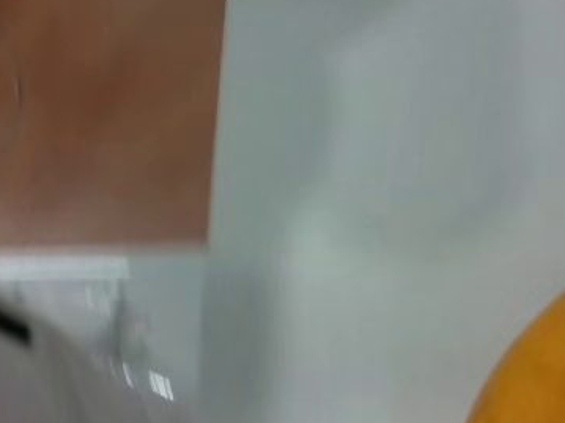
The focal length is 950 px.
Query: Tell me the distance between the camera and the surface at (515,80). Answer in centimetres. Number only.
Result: 33
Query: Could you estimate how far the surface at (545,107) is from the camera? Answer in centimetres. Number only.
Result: 33
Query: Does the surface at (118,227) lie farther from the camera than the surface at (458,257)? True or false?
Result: True.
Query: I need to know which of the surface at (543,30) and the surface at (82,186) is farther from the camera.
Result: surface at (82,186)
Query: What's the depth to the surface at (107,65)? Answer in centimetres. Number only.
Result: 132
